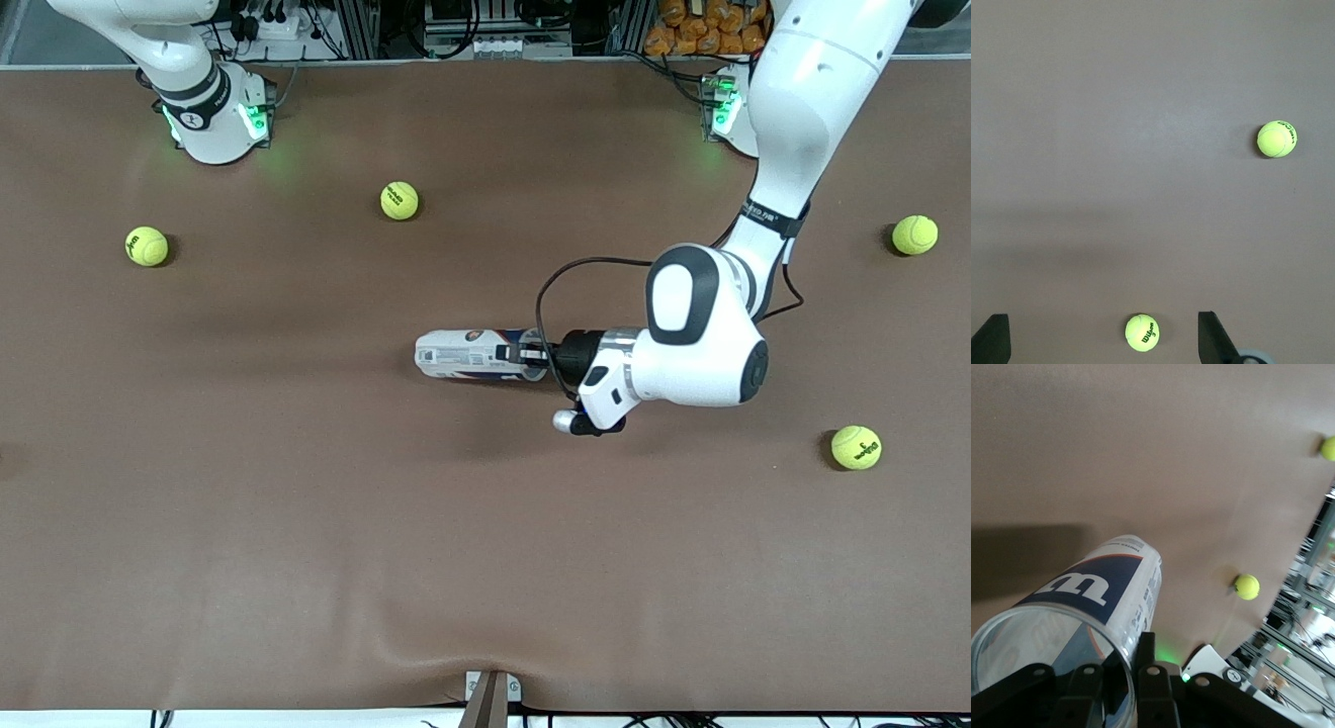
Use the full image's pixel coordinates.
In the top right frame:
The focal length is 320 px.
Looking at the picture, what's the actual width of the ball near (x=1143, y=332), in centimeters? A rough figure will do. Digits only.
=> 7
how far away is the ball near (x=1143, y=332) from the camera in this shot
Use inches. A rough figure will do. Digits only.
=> 24
